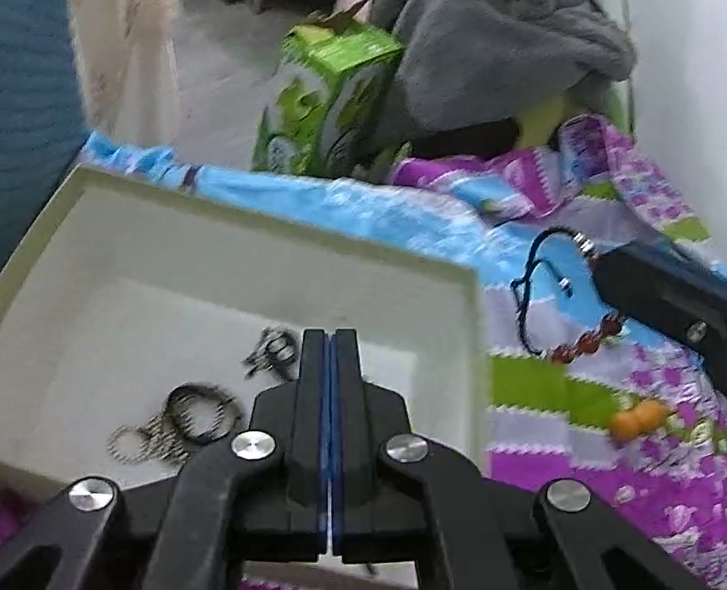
Of the spot at (17, 320) and the spot at (272, 361), the more distant from the viewpoint is the spot at (272, 361).
Of the spot at (305, 140) and the spot at (27, 297), the camera is closer to the spot at (27, 297).
In the depth comparison of the spot at (636, 77) and the spot at (174, 549), the closer one is the spot at (174, 549).
The distance from the camera to the spot at (686, 304) is 12.0cm.
